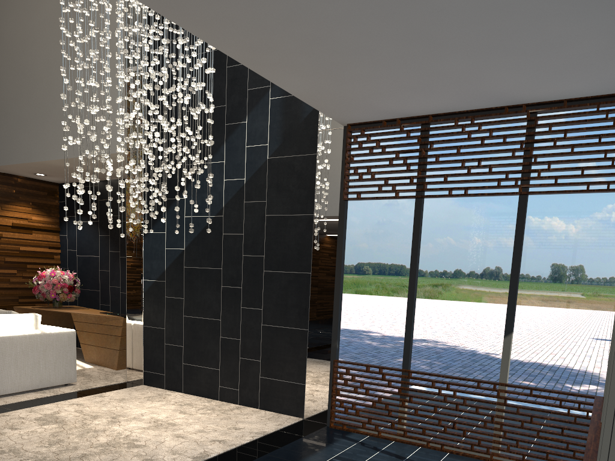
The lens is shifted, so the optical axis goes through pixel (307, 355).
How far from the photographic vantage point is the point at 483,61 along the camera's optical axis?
3167 millimetres

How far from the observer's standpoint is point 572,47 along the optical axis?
9.61 ft

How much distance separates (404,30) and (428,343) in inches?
96.7

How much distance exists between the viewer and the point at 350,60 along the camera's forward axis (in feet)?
10.7

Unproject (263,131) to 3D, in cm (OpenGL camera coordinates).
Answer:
(-43, 223, -517)

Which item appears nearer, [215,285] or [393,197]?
[393,197]

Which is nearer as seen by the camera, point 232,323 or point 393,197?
point 393,197

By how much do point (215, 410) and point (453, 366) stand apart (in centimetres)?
246

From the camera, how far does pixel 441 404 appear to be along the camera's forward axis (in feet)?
14.9

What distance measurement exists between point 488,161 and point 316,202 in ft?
5.24

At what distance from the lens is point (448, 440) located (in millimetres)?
4540

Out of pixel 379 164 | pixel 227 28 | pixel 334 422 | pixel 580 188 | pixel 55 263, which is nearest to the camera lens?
pixel 227 28

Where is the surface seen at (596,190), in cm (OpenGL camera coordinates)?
(206, 117, -369)

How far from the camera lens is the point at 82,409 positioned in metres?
5.23

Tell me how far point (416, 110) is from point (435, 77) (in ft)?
2.32

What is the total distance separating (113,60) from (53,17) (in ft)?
4.33

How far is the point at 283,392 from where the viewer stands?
17.7ft

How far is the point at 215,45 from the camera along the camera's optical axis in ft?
10.3

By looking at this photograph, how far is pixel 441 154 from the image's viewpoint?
4207mm

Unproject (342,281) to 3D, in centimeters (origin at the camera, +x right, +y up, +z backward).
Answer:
(33, 69, -489)

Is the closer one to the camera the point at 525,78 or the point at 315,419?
the point at 525,78

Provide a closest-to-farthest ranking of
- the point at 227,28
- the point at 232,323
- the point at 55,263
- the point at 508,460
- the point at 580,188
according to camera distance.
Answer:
the point at 227,28
the point at 580,188
the point at 508,460
the point at 232,323
the point at 55,263

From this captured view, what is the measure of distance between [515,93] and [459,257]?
1240 millimetres
